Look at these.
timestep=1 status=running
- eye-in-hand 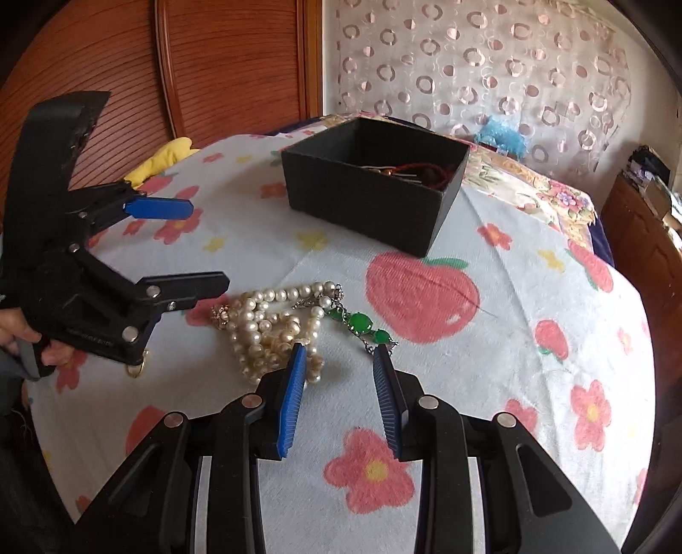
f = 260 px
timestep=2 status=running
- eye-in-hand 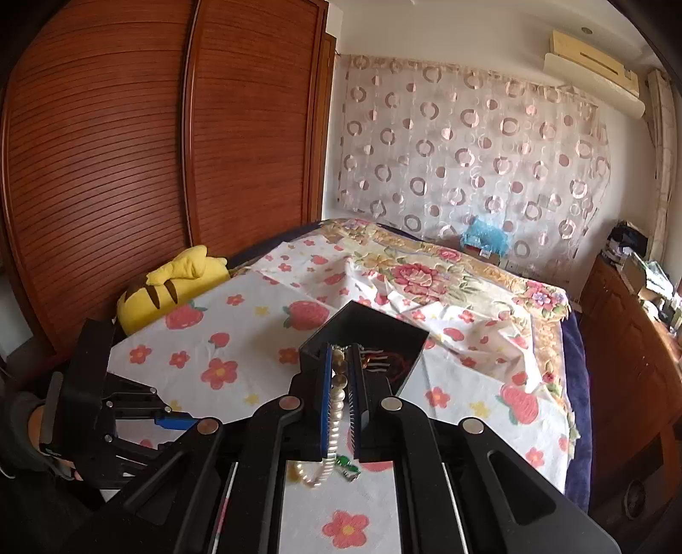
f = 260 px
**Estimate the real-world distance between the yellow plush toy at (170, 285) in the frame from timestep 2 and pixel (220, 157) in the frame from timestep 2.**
Best guess: 0.555m.

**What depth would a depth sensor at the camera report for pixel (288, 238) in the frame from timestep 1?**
0.203m or so.

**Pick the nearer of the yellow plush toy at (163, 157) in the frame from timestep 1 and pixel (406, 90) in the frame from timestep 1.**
Looks like the yellow plush toy at (163, 157) in the frame from timestep 1.

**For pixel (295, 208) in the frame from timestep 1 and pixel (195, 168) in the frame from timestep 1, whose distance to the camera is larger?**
Pixel (195, 168) in the frame from timestep 1 is farther.

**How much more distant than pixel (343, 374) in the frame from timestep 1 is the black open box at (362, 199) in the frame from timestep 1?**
By about 0.044m.

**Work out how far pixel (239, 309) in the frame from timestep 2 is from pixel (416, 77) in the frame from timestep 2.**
My estimate is 2.152m.

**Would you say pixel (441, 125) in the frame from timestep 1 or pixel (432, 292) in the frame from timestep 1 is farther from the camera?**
The farther one is pixel (441, 125) in the frame from timestep 1.

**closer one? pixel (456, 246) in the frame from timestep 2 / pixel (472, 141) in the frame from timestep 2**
That would be pixel (472, 141) in the frame from timestep 2.

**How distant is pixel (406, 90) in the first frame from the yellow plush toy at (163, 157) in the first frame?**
Around 1.862m.

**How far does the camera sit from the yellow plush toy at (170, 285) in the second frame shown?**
I'd say 0.633m.

